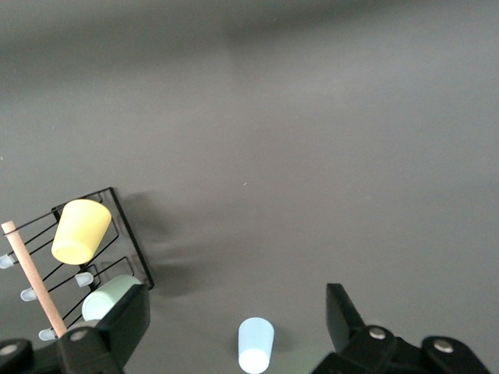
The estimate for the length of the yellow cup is 0.103 m.
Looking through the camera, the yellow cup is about 0.480 m away.
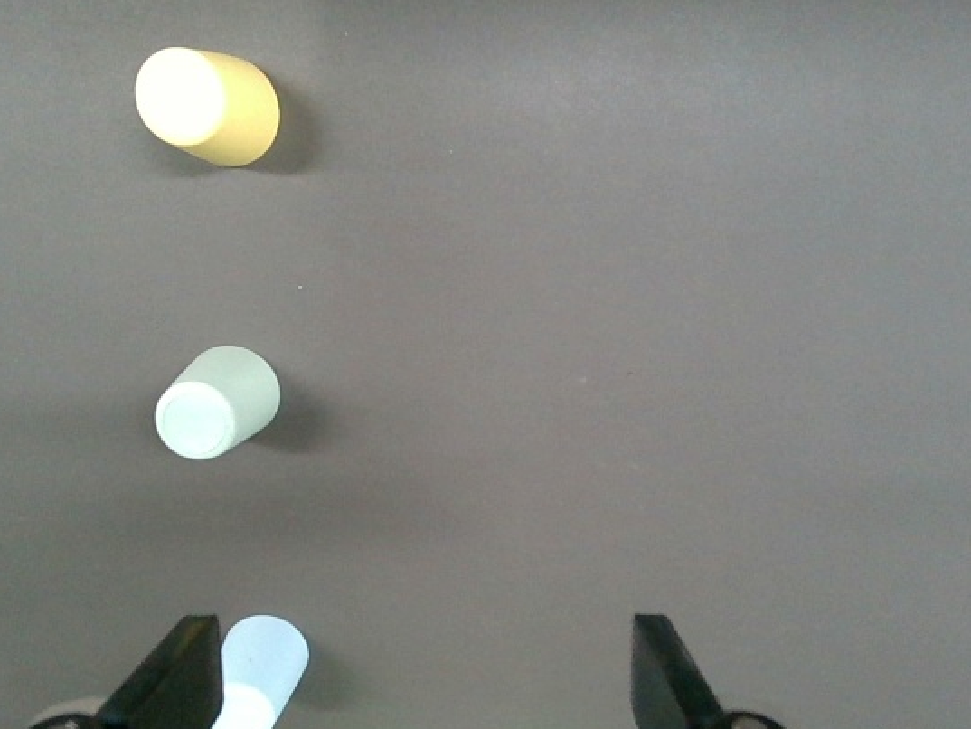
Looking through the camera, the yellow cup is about 0.423 m away.
